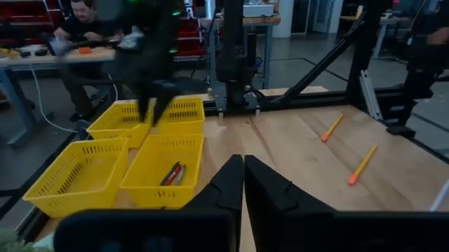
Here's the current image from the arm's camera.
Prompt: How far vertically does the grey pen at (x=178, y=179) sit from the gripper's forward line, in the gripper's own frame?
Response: down by 17.6 cm

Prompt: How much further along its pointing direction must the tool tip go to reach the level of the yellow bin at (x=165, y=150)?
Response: approximately 32.9 cm

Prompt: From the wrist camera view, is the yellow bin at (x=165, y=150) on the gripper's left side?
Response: yes

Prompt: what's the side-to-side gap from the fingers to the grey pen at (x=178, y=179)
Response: left by 9.8 cm

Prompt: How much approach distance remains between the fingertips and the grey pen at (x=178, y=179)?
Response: approximately 26.2 cm

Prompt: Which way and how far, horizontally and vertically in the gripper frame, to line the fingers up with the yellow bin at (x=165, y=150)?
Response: left by 13.6 cm, then down by 14.8 cm

